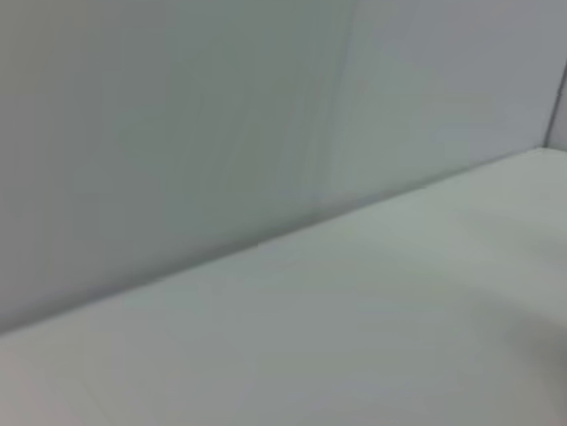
### how far the spot at [566, 52] from the spot at [385, 257]
[a] 15.3 in [b] 66.3 in [c] 31.8 in [d] 7.3 in
[a] 15.3 in

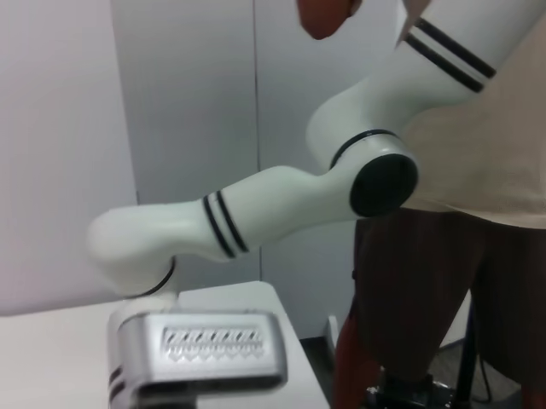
### how far the spot at [397, 288] from the spot at [202, 185]
[a] 37.8 in [b] 25.6 in
[b] 25.6 in

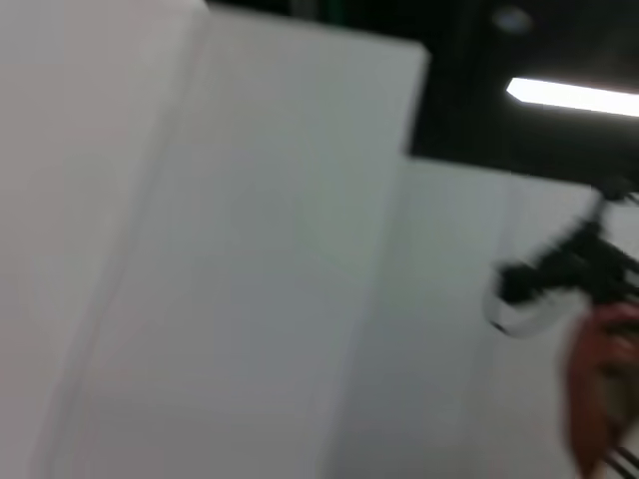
### how far the spot at [477, 42] from the spot at [307, 463]
[a] 38.1 in [b] 169.3 in [c] 80.3 in
[c] 80.3 in

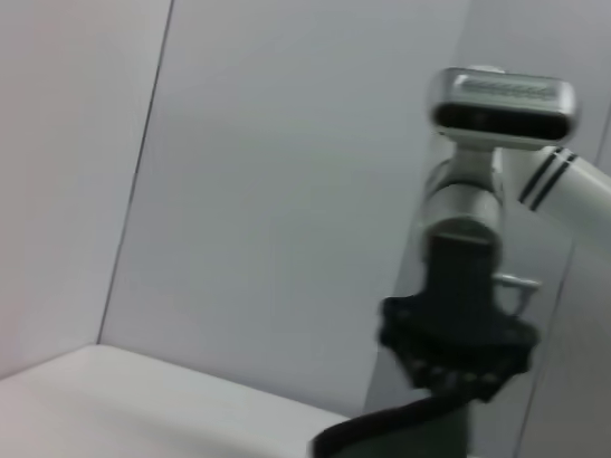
### how far the spot at [155, 354] from the spot at [513, 261]
[a] 13.8 in [b] 6.3 in [c] 30.3 in [d] 2.9 in
[c] 30.3 in

